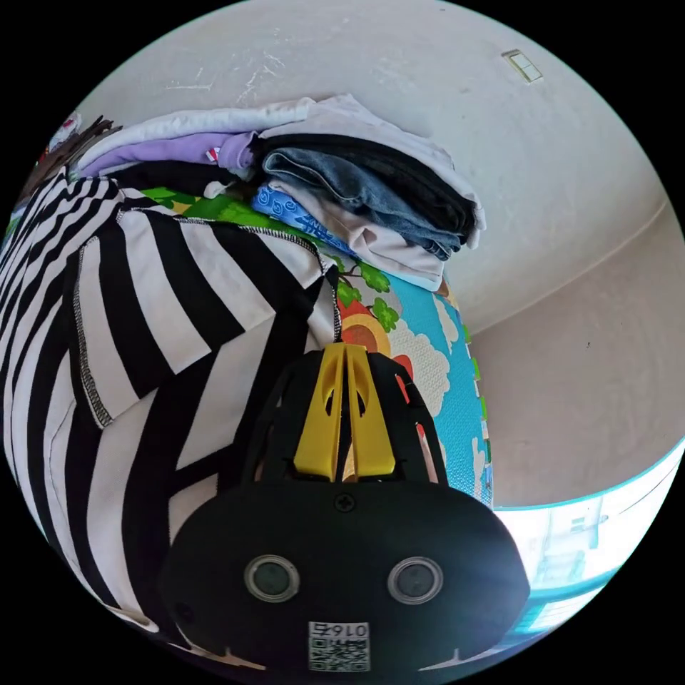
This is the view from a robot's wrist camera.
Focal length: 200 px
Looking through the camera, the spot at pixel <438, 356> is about 33 cm away.
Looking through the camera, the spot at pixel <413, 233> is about 27 cm away.
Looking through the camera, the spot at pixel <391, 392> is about 9 cm away.
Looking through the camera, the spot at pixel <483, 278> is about 88 cm away.
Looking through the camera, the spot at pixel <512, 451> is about 91 cm away.
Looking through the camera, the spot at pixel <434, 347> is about 34 cm away.
